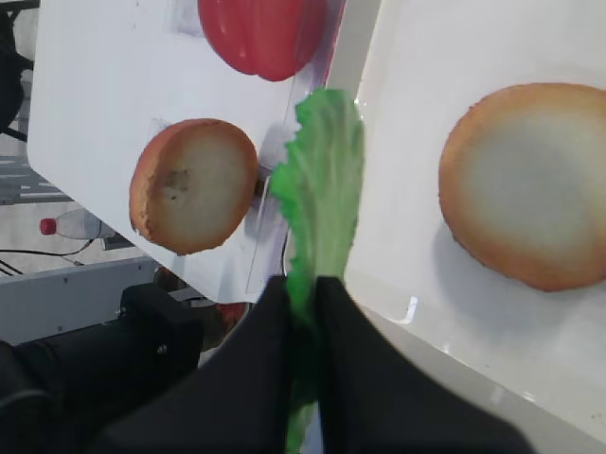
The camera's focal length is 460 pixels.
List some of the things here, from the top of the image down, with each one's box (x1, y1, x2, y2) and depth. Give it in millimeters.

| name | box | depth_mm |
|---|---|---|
| red bell pepper | [198, 0, 328, 81] | 264 |
| white tray | [348, 0, 606, 454] | 269 |
| white tray | [27, 0, 345, 303] | 473 |
| bread bun | [439, 83, 606, 291] | 221 |
| bread bun | [130, 119, 258, 254] | 297 |
| plastic bottle | [40, 208, 116, 239] | 892 |

